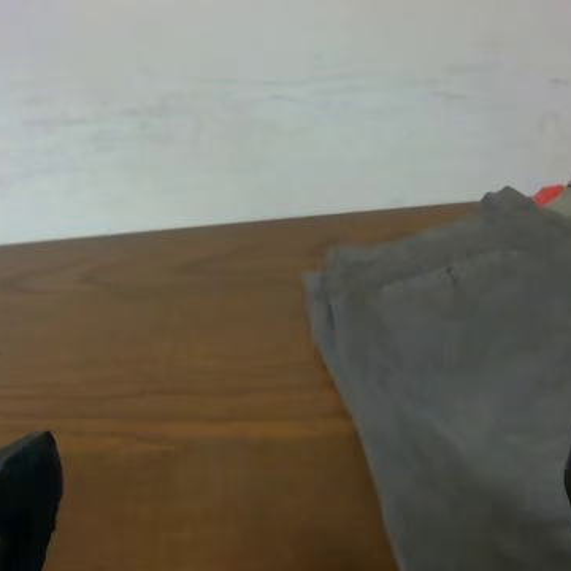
[INFO] distance from fingertips to the grey garment at column 516, row 325: 30.8 cm
